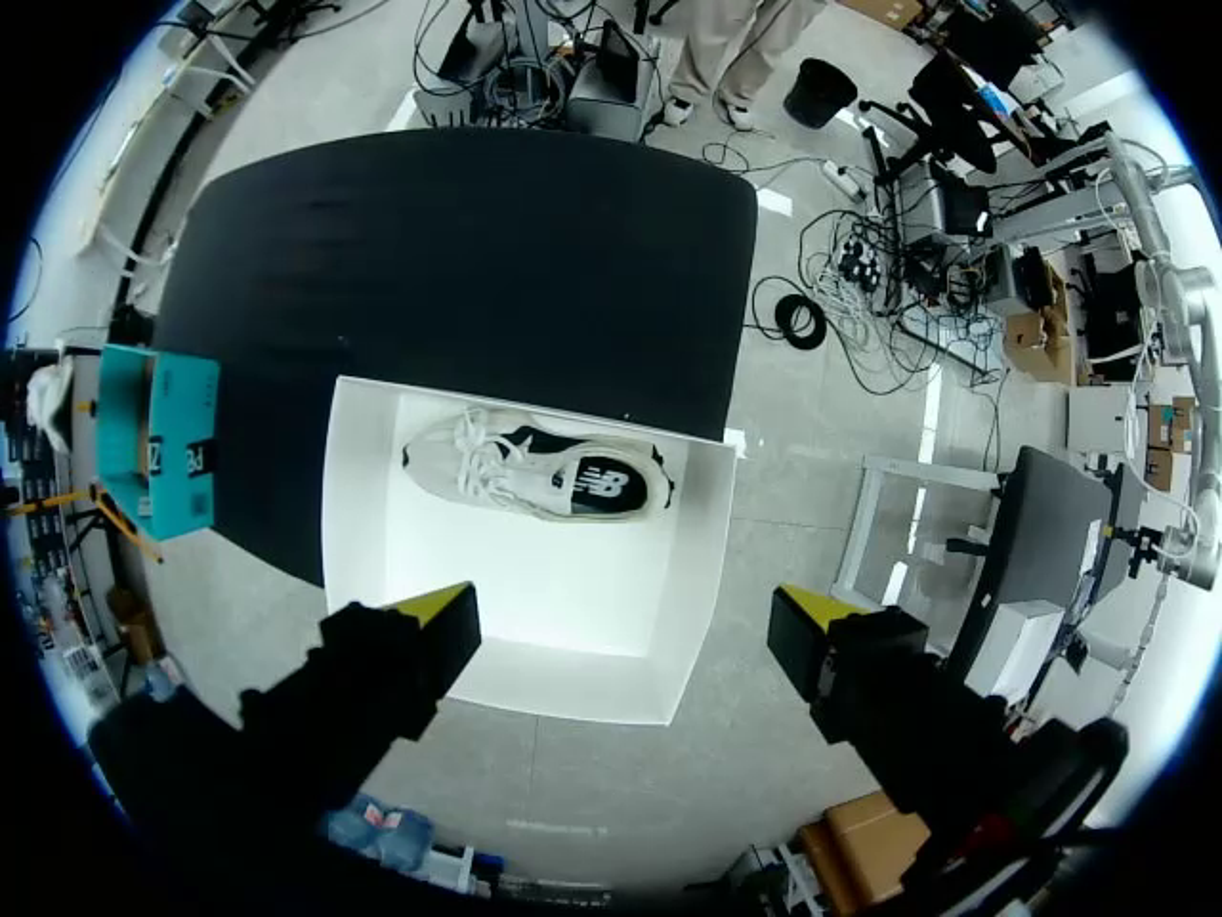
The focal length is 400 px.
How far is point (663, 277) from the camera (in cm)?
46.2
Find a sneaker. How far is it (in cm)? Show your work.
Location: (493, 459)
Edge pixels: (529, 514), (545, 432)
Apparent size = sqrt((545 - 529)^2 + (514 - 432)^2) = 84 px
Physical size: about 8.4 cm
Depth = focal length * physical size / apparent size = 400 * 8.4 / 84 = 40.0 cm
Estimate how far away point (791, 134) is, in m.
1.202
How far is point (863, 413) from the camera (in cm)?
131.2
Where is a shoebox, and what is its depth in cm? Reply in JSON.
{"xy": [596, 610], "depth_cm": 48.1}
